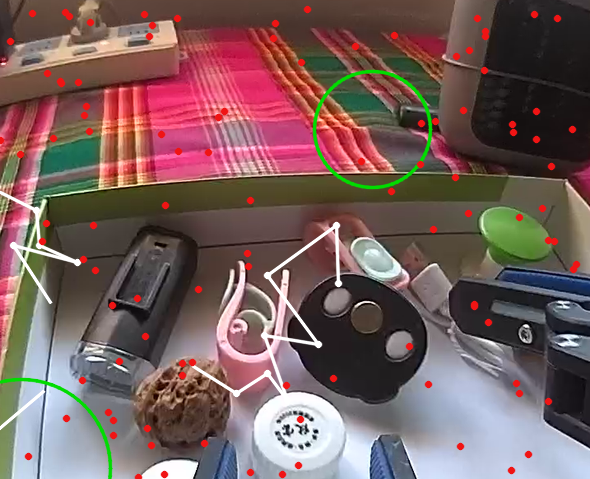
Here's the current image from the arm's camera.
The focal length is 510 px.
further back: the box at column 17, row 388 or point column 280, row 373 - Point column 280, row 373.
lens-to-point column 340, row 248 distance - 0.193m.
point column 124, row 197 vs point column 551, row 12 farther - Point column 551, row 12.
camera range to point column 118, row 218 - 0.196m.
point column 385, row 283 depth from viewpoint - 0.173m.
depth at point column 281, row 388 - 0.166m.
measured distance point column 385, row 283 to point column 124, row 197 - 0.104m.
